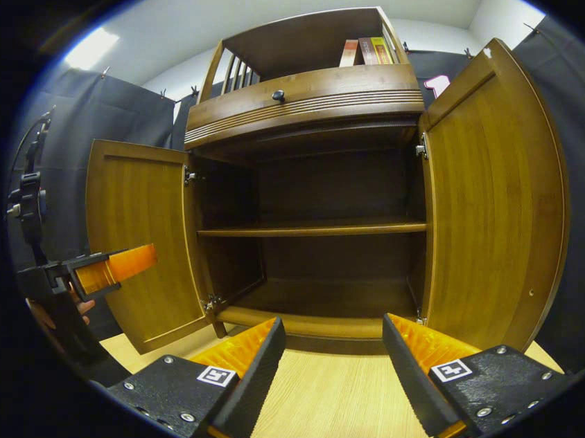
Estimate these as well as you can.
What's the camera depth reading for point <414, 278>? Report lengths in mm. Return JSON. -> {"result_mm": 534}
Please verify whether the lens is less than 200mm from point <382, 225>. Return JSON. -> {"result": false}
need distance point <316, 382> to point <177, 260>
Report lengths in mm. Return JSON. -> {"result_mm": 465}
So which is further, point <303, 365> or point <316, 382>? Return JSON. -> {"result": "point <303, 365>"}
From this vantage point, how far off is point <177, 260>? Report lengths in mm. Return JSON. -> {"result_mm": 500}
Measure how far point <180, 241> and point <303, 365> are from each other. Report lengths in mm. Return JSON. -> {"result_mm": 468}
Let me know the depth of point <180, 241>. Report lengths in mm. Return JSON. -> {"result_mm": 515}
